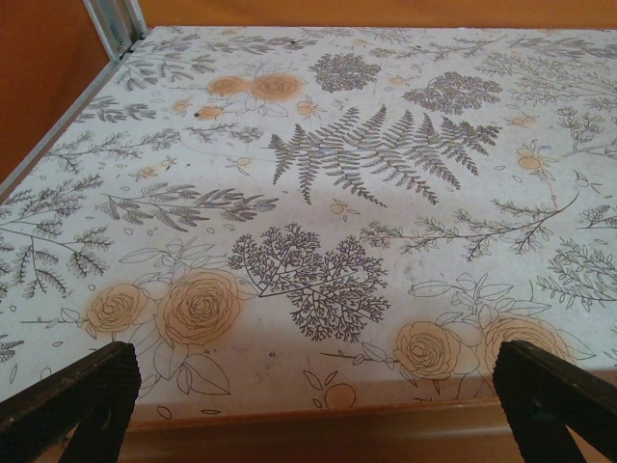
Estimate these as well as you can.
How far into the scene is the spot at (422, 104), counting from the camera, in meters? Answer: 0.275
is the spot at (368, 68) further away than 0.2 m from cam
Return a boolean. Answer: True
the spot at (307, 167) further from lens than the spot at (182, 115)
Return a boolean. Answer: False
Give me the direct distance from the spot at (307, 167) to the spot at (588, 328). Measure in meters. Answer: 0.166
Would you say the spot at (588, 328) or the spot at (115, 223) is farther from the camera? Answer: spot at (115, 223)
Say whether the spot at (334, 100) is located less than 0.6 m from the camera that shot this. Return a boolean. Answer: True
